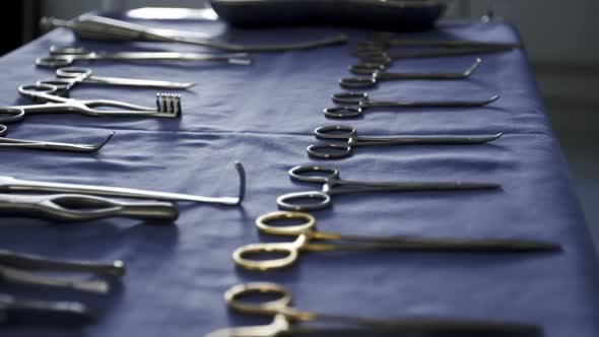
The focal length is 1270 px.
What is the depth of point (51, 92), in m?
1.067
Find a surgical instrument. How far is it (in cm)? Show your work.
Pixel: (357, 242)
Endpoints: (239, 248), (558, 245)
Apparent size = √((558 − 239)² + (248 − 245)²) = 319 px
Real size ≈ 19.5 cm
Distance from the camera = focal length × real size / apparent size = 1270 × 19.5 / 319 = 77.6 cm
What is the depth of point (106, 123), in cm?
101.2
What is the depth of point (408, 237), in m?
0.793
